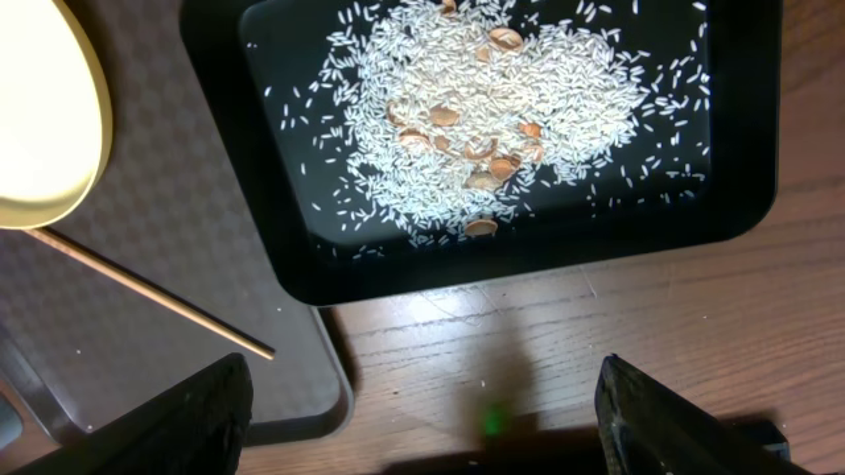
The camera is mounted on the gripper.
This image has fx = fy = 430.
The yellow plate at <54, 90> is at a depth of 27.7 centimetres.
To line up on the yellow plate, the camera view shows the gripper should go up.
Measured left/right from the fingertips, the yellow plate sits 23.9 centimetres left.
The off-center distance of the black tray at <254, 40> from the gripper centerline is 9.7 centimetres left.
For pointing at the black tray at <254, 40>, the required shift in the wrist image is up.
